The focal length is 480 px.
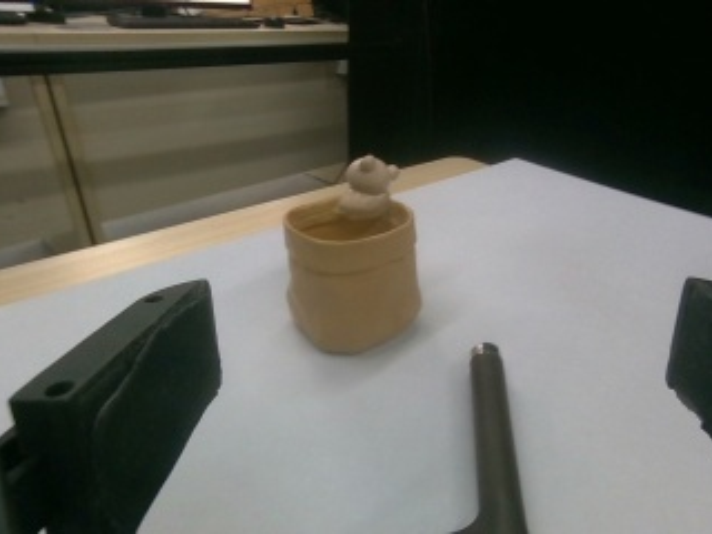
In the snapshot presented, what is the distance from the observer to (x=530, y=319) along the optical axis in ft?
1.07

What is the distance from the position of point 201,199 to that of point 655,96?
4.279ft

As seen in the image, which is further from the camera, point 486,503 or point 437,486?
point 437,486

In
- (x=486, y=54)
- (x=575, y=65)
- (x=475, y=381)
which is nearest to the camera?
(x=475, y=381)

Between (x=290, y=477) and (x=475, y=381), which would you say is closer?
(x=290, y=477)

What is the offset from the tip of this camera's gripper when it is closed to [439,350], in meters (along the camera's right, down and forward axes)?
(0.033, 0.044, 0.184)

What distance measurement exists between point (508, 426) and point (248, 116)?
1543 millimetres

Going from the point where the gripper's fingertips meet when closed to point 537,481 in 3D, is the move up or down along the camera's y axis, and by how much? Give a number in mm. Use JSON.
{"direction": "down", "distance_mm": 92}

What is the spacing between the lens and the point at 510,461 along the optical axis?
0.21 metres

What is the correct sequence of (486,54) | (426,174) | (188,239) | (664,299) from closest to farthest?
(664,299), (188,239), (426,174), (486,54)

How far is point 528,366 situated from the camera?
0.934 feet

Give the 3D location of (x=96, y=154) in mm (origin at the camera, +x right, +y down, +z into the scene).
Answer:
(-695, -303, 1355)

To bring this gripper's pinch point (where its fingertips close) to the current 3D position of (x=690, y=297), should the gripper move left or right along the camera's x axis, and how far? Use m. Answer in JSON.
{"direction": "right", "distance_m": 0.039}

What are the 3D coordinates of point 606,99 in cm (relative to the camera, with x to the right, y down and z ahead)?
(55.6, -37.3, 102.5)

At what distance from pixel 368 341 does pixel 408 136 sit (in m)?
1.32

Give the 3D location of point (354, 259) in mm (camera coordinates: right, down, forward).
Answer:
(0, -4, 258)

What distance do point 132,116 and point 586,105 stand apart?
118.5cm

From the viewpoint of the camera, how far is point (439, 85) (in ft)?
4.82

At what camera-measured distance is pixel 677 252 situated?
16.32 inches

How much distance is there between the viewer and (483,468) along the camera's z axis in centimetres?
20.7

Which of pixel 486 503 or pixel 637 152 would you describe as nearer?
pixel 486 503

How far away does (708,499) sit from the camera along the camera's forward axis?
0.677ft

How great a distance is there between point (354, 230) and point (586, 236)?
0.25 meters

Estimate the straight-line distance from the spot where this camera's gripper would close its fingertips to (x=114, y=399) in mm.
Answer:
70

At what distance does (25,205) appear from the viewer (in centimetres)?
127.9

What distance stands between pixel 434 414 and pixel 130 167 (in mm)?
1402

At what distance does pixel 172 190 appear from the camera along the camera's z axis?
1535 millimetres
